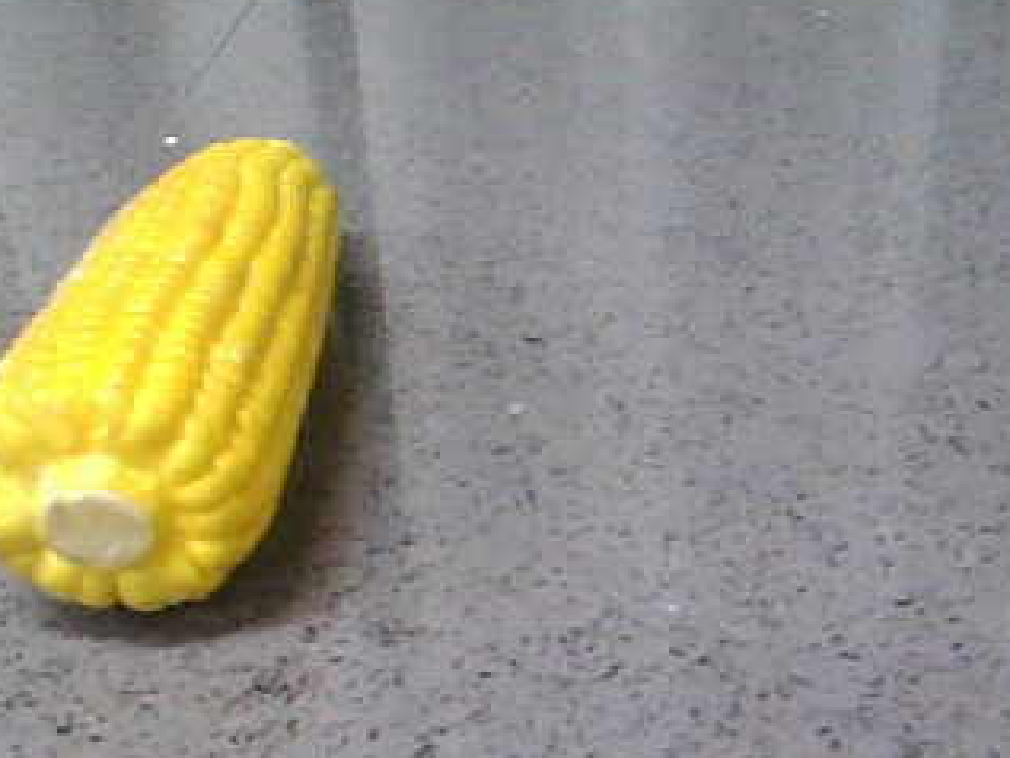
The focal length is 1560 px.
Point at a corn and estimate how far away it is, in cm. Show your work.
Location: (129, 453)
Opposite edges: (27, 328), (303, 407)
Span in the image = √((303 - 27)² + (407 - 328)²) = 287 px
Physical span ≈ 4.7 cm
Depth = focal length · physical span / span in the image = 1560 · 4.7 / 287 = 25.5 cm
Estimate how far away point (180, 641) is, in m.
0.259
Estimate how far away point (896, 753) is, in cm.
22.7
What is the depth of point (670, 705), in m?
0.239
